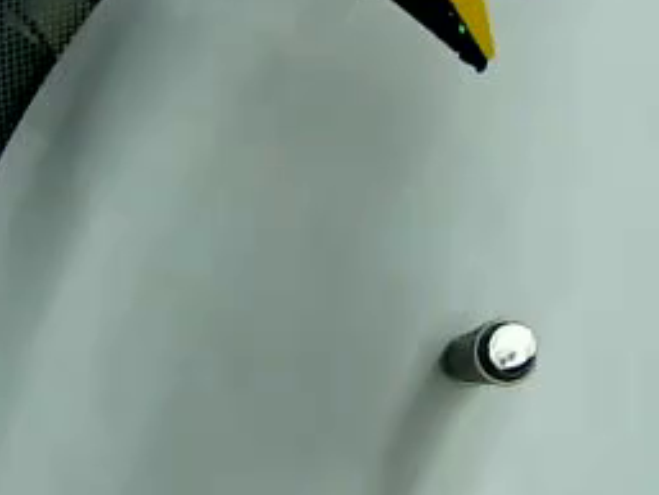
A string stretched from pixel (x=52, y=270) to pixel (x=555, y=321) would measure 19 centimetres.
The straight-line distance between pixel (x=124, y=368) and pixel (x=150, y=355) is 1 centimetre.
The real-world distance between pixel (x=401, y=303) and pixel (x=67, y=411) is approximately 13 centimetres.
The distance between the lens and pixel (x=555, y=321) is 17 centimetres.
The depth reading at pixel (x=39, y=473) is 18 centimetres.
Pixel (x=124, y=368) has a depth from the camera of 18 centimetres.
